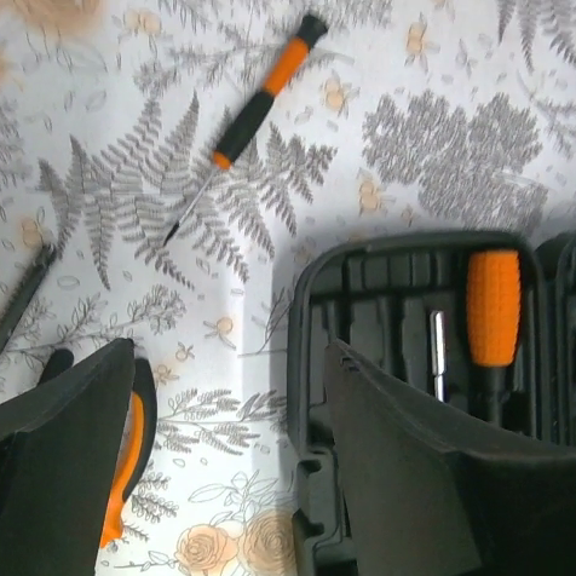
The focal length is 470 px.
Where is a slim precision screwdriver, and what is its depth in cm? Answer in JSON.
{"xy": [242, 128], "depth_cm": 24.1}
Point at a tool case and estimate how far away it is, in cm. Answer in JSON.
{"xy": [369, 294], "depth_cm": 25.0}
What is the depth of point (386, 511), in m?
0.092
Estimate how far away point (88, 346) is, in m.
0.238
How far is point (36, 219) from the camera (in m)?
0.230
